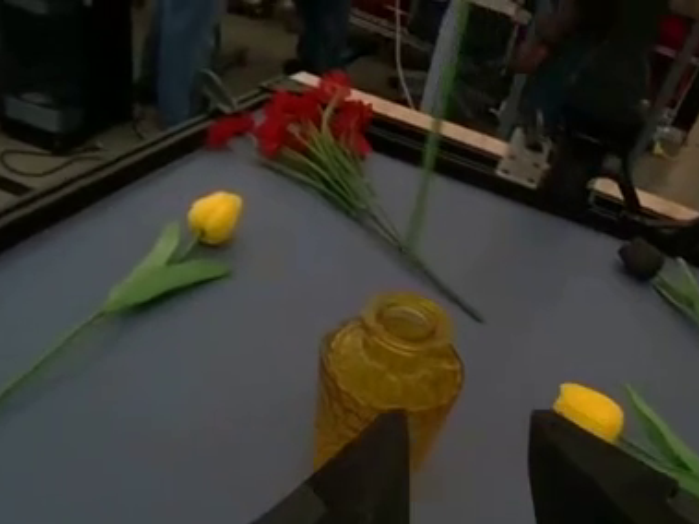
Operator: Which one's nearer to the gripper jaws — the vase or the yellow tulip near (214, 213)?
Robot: the vase
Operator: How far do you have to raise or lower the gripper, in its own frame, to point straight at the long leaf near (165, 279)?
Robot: down 4.6 centimeters
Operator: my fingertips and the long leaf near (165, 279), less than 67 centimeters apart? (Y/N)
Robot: Y
